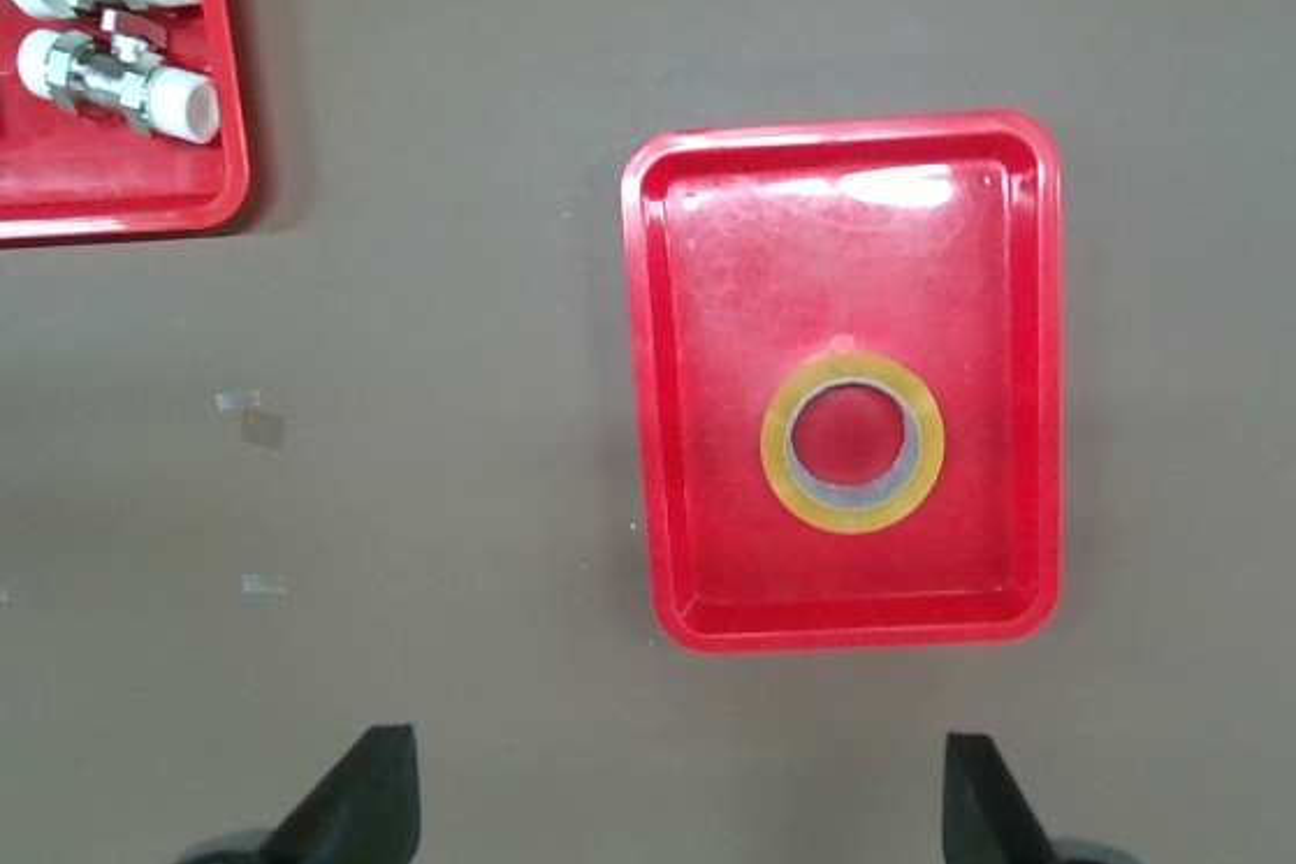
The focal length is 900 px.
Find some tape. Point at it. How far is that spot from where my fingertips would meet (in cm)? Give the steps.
Where the fingertips would meet: at (688, 754), depth ≈ 16.4 cm
Tape: at (838, 506), depth ≈ 55.6 cm
Forward = object depth - fingertip depth = 55.6 - 16.4 = 39.2 cm
Right of the fingertips ≈ 6.7 cm
Down from the fingertips ≈ -1.1 cm
Straight-line distance = √(forward² + right² + down²) = √(39.2² + 6.7² + (-1.1)²) = 39.8 cm
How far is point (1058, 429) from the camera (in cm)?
56.2
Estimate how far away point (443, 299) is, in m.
0.590
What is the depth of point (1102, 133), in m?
0.553
